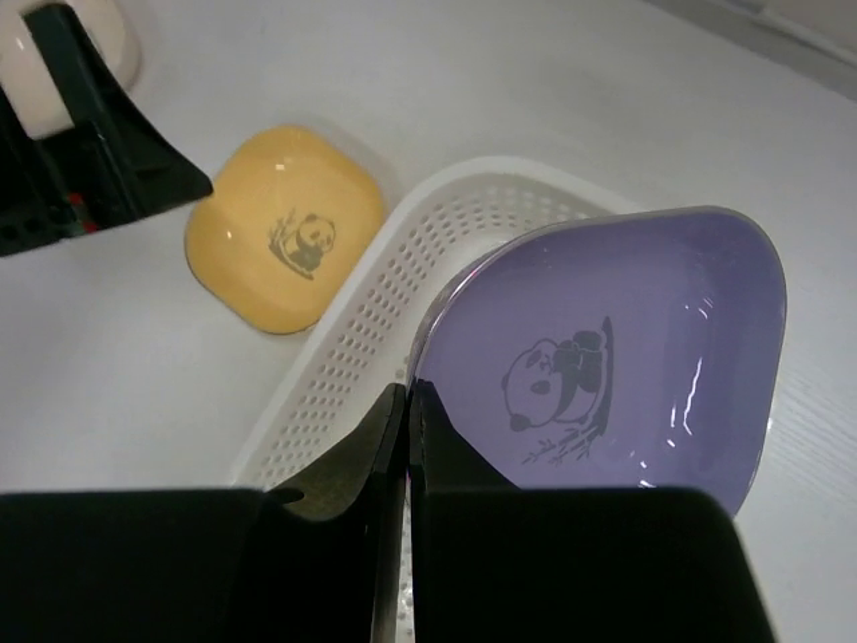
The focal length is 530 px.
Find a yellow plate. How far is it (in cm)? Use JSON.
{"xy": [292, 215], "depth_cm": 42.4}
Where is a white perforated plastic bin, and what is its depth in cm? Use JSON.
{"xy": [474, 206], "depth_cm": 34.7}
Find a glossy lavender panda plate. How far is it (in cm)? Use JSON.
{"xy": [603, 354], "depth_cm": 18.1}
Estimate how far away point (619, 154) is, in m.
0.38
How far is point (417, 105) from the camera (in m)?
0.42
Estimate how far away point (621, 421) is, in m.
0.19
